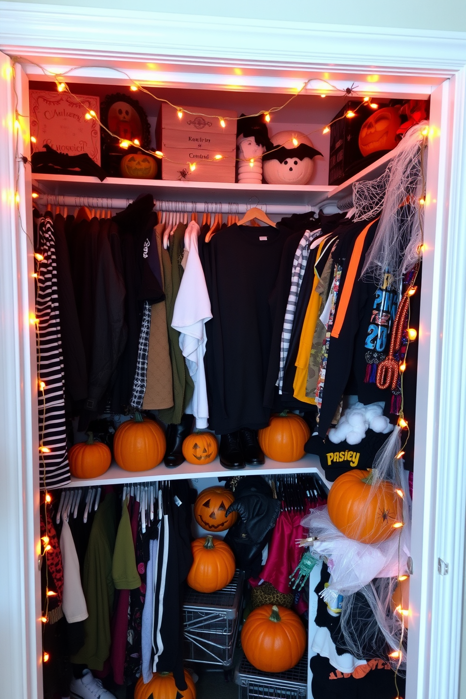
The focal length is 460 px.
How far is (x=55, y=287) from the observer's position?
5.53ft

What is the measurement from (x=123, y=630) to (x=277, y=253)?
1.78 metres

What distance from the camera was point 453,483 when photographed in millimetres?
1139

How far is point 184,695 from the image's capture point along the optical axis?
201 centimetres

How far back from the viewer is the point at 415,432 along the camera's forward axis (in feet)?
4.01

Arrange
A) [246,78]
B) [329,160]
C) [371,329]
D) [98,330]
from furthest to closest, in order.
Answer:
[329,160] → [98,330] → [371,329] → [246,78]

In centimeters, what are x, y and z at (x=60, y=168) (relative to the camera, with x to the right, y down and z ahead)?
(-72, -75, 193)

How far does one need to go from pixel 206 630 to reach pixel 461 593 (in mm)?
1380

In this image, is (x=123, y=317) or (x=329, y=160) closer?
(x=123, y=317)

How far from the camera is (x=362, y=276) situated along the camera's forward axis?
1.51 m

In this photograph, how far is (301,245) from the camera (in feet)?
6.35

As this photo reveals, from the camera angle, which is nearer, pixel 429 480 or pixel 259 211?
pixel 429 480

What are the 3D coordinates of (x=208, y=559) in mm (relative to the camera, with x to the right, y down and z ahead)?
(-112, 972, 2152)

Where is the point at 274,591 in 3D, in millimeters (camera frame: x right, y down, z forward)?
(201, 1183, 2270)

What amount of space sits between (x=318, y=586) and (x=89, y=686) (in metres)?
1.12

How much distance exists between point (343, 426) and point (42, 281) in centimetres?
123

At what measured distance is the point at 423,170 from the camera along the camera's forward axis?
1.24 m

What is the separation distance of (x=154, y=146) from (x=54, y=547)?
1.90m

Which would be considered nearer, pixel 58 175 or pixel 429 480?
pixel 429 480

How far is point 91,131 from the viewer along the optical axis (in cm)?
198

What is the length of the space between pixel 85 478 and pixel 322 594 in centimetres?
107

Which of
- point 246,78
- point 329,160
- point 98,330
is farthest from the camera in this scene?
point 329,160

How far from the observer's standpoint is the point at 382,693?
5.76 feet
